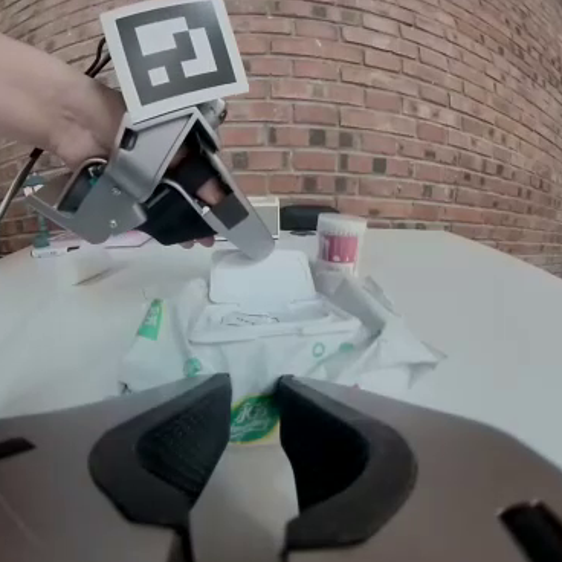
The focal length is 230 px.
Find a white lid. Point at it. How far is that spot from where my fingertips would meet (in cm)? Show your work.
Where the fingertips would meet: pixel (242, 373), depth ≈ 10.7 cm
White lid: pixel (258, 281), depth ≈ 16.6 cm
Forward = object depth − fingertip depth = 16.6 − 10.7 = 5.9 cm
Right of the fingertips ≈ 0.9 cm
Down from the fingertips ≈ -4.1 cm
Total distance = √(forward² + right² + down²) = √(5.9² + 0.9² + (-4.1)²) = 7.2 cm
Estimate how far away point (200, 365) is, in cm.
11.8
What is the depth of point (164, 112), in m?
0.097
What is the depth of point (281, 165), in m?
0.539
